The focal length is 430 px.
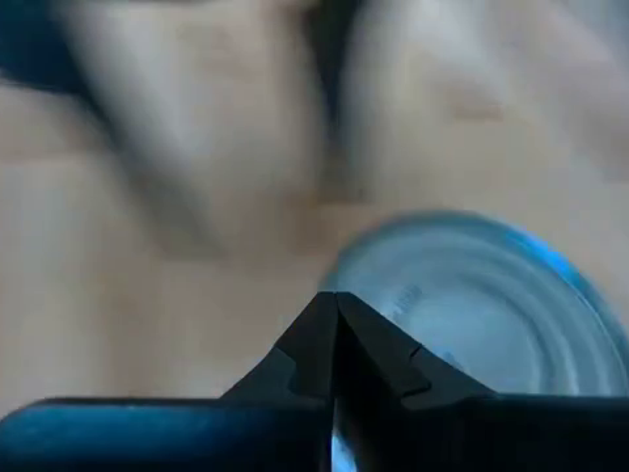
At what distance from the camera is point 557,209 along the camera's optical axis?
19.1 centimetres

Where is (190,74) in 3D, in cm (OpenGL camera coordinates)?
(-5.9, 7.7, -19.9)

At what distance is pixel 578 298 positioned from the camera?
162 millimetres

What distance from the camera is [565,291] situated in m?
0.16

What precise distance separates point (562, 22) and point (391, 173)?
0.21 metres

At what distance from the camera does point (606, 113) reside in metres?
0.24

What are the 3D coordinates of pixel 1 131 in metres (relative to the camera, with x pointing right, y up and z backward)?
(-0.123, 0.041, -0.161)

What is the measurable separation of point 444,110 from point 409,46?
2.13 inches

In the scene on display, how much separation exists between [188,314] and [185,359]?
0.049ft

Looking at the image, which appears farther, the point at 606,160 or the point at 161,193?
the point at 606,160

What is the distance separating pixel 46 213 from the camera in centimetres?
14.5

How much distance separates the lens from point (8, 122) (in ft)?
0.54

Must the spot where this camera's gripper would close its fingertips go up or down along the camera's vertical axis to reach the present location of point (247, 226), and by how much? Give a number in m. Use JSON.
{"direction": "up", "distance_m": 0.024}

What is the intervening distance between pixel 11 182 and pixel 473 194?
0.18 meters

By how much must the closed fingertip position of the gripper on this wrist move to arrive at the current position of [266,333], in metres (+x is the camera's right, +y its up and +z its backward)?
(-0.021, -0.011, -0.026)

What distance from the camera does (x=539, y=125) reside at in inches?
8.82

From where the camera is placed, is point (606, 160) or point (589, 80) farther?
point (589, 80)

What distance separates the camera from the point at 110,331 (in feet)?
0.42

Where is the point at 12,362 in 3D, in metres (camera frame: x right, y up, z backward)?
(-0.087, -0.036, -0.117)

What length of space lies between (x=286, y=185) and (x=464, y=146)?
9.2 centimetres

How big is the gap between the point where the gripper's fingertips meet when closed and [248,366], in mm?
38

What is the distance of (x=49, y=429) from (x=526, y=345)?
0.481 ft

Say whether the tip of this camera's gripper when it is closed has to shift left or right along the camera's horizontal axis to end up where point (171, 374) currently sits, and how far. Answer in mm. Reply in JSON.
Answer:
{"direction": "left", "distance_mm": 49}

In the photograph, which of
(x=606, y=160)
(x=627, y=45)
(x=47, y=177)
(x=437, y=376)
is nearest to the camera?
(x=437, y=376)

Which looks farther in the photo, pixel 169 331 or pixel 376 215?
pixel 376 215

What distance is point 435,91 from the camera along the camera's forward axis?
22.6 centimetres

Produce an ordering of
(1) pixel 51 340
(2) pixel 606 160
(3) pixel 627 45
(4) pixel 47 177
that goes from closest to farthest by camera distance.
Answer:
(1) pixel 51 340 < (4) pixel 47 177 < (2) pixel 606 160 < (3) pixel 627 45
